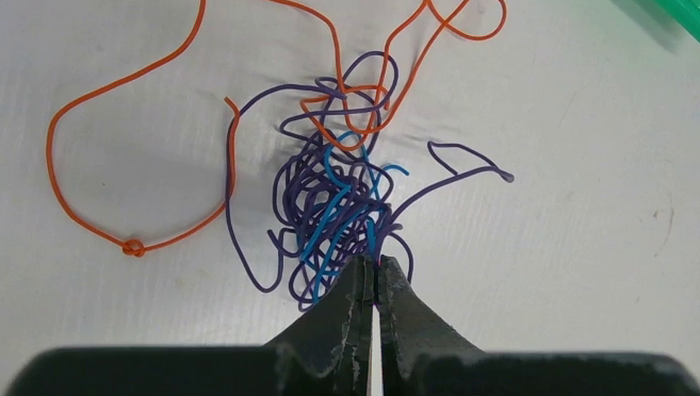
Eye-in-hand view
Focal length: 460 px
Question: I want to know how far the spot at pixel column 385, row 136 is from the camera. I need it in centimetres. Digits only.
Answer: 23.4

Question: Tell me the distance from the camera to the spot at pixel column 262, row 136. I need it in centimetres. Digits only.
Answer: 21.7

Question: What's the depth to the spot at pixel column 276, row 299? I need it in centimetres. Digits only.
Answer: 23.2

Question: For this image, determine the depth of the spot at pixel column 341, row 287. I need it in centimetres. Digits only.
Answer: 10.9

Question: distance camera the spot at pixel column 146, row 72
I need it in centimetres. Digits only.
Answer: 20.0

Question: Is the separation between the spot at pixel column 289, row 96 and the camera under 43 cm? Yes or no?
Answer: Yes.

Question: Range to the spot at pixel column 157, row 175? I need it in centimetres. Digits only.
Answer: 20.7

